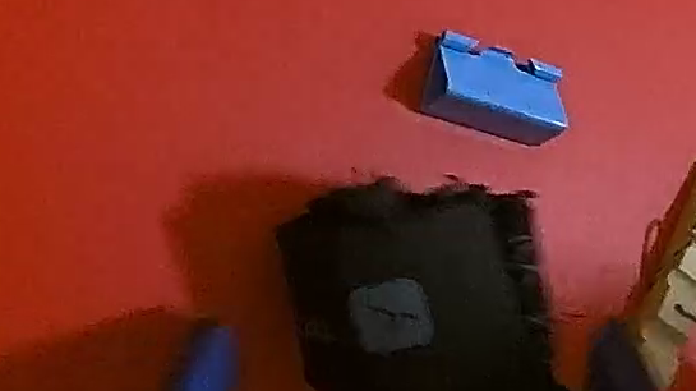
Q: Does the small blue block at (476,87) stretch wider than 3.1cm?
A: nope
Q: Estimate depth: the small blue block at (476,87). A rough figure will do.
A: It's roughly 14cm from the lens.
